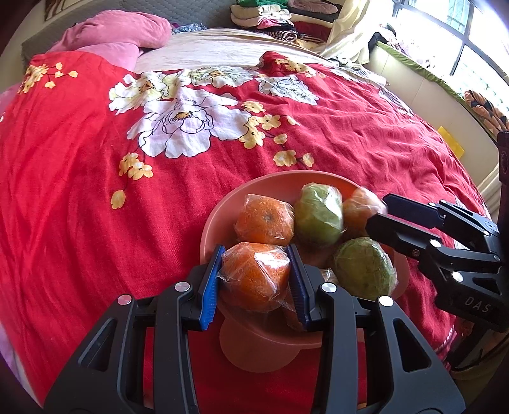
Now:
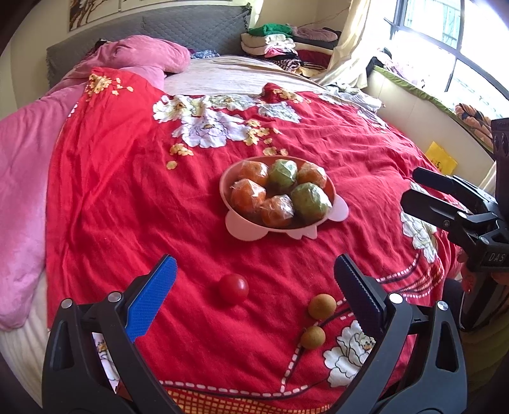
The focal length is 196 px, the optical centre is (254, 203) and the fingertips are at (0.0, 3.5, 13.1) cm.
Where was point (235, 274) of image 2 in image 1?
out of view
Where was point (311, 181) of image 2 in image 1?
[368, 229]
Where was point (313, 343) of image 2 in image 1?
out of view
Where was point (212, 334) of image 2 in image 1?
out of view
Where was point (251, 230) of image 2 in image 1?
[268, 353]
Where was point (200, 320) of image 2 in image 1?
out of view
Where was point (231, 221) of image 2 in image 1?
[230, 340]
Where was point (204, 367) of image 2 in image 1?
out of view
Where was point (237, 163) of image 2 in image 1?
[233, 193]
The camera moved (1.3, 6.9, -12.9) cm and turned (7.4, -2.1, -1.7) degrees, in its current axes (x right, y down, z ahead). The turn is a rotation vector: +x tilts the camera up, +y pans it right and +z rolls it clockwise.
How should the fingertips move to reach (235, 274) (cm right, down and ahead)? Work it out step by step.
In image 1: out of view, so can't triangulate
Estimated depth ≈ 17.3 cm
Right of the camera ≈ -1.8 cm
Down from the camera ≈ 6.5 cm
From the fingertips = (right, down, depth) − fingertips = (-1.8, 6.5, 17.3) − (0.0, 3.5, 13.1) = (-1.8, 3.0, 4.2) cm
Is that point where the fingertips would close? no
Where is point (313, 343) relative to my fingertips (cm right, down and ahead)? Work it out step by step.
In image 1: out of view, so can't triangulate
Estimated depth ≈ 13.7 cm
Right of the camera ≈ 5.3 cm
Down from the camera ≈ 12.5 cm
From the fingertips = (right, down, depth) − fingertips = (5.3, 12.5, 13.7) − (0.0, 3.5, 13.1) = (5.3, 9.0, 0.6) cm
Is that point where the fingertips would close? no
